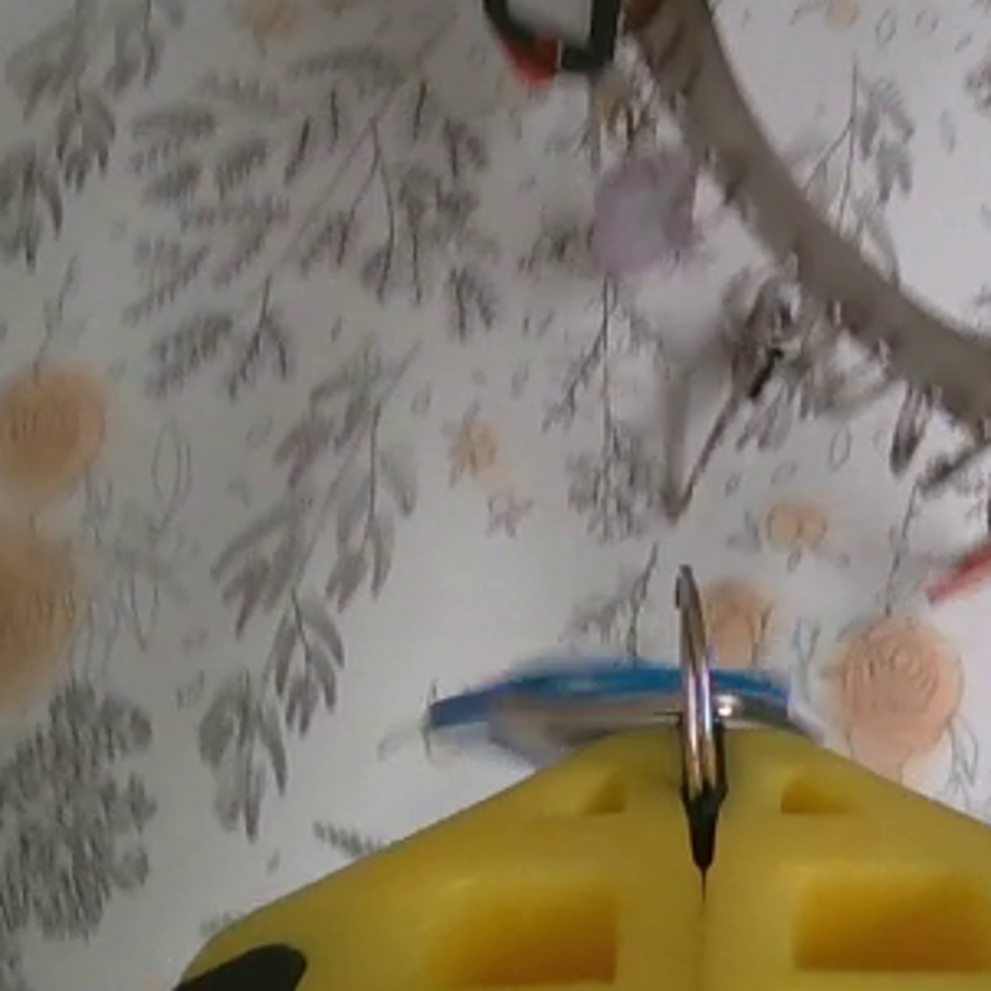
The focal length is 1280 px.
Is the lilac tag thinner than 1 cm in width? Yes or no? Answer: no
Does the lilac tag have to shift right or left so it's in the horizontal middle of the photo? Answer: left
